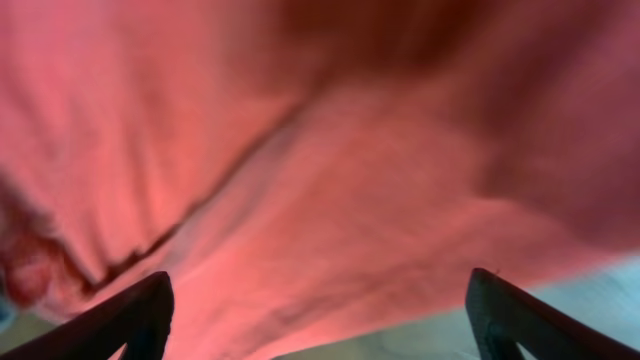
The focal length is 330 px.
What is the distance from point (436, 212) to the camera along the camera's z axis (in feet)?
0.425

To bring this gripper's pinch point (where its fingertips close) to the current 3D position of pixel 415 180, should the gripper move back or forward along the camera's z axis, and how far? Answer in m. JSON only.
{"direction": "forward", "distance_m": 0.034}

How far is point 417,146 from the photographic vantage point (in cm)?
12.4

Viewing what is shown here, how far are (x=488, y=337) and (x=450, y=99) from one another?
0.244 ft

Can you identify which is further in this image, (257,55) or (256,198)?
(256,198)

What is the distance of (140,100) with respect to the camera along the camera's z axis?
0.626ft

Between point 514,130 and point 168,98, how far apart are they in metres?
0.167

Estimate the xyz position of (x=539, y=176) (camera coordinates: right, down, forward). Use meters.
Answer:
(0.074, -0.001, 0.107)

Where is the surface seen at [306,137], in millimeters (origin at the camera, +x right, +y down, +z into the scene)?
(-5, -18, 146)

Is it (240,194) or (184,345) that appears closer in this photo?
(240,194)

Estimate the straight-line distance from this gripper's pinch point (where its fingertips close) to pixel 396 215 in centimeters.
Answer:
5.9

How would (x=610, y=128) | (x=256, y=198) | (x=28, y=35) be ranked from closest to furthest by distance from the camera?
(x=610, y=128)
(x=256, y=198)
(x=28, y=35)

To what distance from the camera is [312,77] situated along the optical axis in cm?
13.4

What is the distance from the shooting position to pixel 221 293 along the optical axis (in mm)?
225

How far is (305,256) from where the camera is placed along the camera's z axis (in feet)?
0.568

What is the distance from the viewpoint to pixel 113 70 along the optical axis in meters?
0.192

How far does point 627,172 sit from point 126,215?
283mm

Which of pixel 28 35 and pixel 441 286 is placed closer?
pixel 441 286

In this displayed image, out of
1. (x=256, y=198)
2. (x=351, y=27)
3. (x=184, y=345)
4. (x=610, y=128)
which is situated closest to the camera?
(x=610, y=128)

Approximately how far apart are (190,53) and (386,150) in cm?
10.8

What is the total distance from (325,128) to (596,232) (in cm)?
10.2

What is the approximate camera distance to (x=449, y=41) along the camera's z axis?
0.348ft

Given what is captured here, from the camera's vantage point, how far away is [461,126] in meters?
0.114

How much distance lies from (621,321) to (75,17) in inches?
11.74

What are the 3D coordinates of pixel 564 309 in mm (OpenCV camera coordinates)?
(92, 49, 120)

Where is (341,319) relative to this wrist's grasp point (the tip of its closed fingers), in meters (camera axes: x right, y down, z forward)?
(0.013, 0.041, 0.080)

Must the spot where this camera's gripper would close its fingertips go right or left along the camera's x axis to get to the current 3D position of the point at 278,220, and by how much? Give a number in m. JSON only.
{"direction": "left", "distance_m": 0.020}
